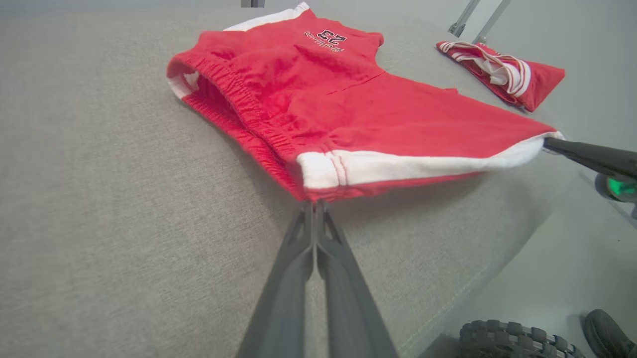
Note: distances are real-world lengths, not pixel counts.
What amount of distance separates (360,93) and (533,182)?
0.25 m

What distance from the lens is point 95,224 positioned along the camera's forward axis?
139mm

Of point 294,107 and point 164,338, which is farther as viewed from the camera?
point 294,107

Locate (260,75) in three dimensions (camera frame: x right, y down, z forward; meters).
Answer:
(-0.046, -0.078, 0.193)

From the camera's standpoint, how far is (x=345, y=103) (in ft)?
0.82

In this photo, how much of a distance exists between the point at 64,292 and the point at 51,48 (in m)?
0.24

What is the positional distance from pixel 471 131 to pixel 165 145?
251 millimetres

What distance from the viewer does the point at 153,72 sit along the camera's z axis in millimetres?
221

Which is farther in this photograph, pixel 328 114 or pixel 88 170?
pixel 328 114

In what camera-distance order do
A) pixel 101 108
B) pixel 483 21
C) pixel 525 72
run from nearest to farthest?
pixel 101 108 < pixel 525 72 < pixel 483 21

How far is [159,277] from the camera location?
0.14 meters

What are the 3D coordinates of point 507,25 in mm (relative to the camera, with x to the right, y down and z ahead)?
(774, -607, 963)

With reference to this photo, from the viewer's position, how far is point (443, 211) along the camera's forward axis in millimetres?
227

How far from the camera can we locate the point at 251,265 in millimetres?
154

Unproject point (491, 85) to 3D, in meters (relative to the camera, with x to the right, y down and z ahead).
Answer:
(0.291, -0.147, 0.401)

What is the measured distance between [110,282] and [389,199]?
198 millimetres

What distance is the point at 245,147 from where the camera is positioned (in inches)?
6.67

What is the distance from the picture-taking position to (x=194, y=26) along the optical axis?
291 mm

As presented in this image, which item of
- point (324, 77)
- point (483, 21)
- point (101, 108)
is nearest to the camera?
point (101, 108)

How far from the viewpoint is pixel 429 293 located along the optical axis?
0.596ft

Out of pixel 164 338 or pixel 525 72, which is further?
pixel 525 72

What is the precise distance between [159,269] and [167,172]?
65 millimetres

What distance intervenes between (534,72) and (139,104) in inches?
21.08
